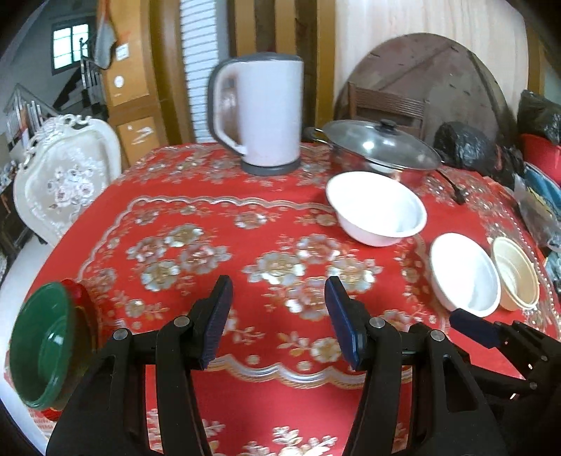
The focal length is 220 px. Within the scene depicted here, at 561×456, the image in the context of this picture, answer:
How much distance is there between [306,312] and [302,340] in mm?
34

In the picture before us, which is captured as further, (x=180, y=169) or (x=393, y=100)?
(x=393, y=100)

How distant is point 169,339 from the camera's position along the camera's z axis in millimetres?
63

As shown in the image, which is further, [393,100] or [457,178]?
[393,100]

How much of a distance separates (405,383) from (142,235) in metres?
0.419

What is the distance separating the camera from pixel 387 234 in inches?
9.15

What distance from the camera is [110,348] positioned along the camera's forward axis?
0.053 meters

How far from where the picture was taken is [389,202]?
0.319 metres

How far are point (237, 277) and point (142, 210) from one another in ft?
0.843

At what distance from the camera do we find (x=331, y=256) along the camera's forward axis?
278 mm

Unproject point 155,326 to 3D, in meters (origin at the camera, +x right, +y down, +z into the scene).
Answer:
(-0.142, 0.112, 0.204)

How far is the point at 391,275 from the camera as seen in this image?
0.251 meters

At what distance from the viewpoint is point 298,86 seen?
1.101 feet

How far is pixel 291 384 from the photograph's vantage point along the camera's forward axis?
165 mm

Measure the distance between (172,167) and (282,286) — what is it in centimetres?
42.5

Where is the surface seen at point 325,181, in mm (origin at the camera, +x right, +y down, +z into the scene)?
(93, -96, 415)

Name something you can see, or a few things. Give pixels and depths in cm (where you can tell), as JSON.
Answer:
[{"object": "white chair", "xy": [60, 178]}, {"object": "lidded steel pot", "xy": [381, 147], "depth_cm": 45.2}, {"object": "large white bowl", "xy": [377, 212], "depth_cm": 32.8}, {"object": "green plate", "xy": [38, 347]}, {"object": "smaller white bowl", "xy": [464, 272]}, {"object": "red plate", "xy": [82, 306]}]

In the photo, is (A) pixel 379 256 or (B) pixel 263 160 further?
(B) pixel 263 160
